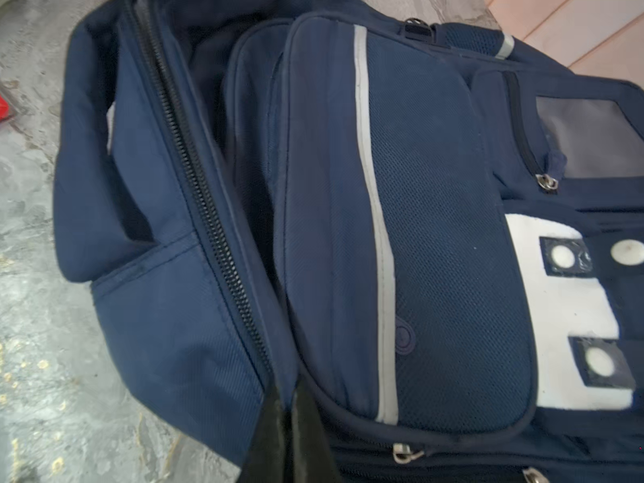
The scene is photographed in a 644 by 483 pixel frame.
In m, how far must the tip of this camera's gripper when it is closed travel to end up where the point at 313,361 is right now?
0.014

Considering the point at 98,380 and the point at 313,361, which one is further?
the point at 98,380

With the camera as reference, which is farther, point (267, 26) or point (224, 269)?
point (267, 26)

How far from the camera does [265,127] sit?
0.432ft

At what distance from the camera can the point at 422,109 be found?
0.571ft

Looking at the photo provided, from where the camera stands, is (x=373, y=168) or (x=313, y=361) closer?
(x=313, y=361)

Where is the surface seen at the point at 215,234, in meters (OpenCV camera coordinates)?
(-0.037, -0.002, 0.087)

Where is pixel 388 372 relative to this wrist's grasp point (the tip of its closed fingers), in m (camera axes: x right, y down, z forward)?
(0.040, 0.000, 0.019)

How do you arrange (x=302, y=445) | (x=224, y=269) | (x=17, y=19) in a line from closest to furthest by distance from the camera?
(x=302, y=445)
(x=224, y=269)
(x=17, y=19)

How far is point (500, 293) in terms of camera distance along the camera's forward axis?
153 mm

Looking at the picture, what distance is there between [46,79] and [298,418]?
0.250 meters

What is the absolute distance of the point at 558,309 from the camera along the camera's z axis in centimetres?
17.3

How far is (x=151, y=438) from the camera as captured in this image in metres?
0.135

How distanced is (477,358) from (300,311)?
0.090 m

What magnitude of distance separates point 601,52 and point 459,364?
43.2cm

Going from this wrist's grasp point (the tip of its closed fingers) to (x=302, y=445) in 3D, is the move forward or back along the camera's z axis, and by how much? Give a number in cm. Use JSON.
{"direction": "back", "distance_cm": 2.9}

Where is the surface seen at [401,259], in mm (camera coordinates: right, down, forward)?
(37, 8, 136)

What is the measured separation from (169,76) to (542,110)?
26.6cm

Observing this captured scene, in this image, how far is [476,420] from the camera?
0.126 meters

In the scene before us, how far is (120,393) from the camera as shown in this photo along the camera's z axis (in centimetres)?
13.4

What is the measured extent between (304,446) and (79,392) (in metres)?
0.141

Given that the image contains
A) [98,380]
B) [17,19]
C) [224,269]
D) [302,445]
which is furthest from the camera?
[17,19]

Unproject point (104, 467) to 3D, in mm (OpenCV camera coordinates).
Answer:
(-110, 107, 124)

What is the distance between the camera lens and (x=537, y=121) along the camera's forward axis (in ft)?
0.741

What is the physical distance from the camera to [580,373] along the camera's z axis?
0.163m

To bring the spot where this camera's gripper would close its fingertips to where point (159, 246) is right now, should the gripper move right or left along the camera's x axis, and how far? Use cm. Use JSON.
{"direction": "left", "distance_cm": 4.5}
